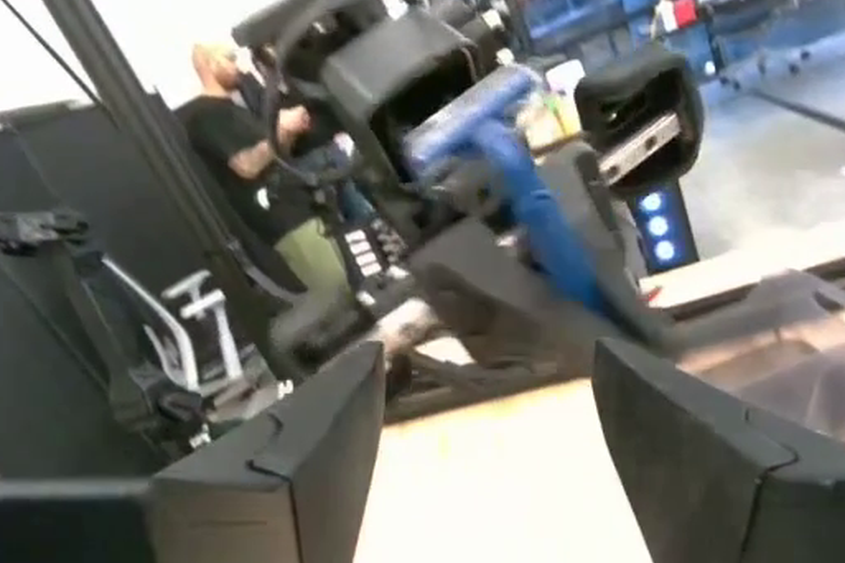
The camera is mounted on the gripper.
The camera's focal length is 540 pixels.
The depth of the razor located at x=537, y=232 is 6.4 inches.
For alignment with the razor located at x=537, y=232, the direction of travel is right.
